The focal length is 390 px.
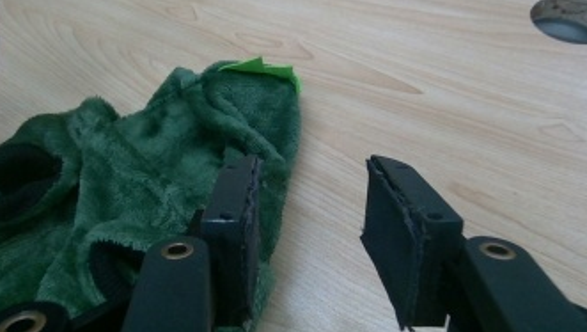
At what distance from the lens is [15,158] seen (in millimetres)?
174

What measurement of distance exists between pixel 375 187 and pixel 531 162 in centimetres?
13.8

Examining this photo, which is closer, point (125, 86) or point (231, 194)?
point (231, 194)

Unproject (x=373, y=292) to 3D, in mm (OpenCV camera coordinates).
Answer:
(34, 54, 165)

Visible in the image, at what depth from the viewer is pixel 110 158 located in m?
0.190

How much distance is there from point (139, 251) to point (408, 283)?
105mm

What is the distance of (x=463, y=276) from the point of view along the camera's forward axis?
0.225 feet

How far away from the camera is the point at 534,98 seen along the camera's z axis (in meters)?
0.216

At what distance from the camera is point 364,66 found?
241mm

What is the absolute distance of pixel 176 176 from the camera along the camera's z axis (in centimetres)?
19.3

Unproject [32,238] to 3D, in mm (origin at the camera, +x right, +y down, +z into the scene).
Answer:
(-119, 33, 172)

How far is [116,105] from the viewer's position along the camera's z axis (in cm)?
24.0

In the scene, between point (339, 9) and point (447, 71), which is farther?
point (339, 9)

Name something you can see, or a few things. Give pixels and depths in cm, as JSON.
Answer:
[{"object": "bright green tag", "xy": [259, 66], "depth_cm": 20.3}]

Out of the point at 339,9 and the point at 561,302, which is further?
the point at 339,9

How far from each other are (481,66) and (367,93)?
0.071m

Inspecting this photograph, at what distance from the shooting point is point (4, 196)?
17.1 cm

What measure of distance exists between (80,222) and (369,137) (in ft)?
0.484
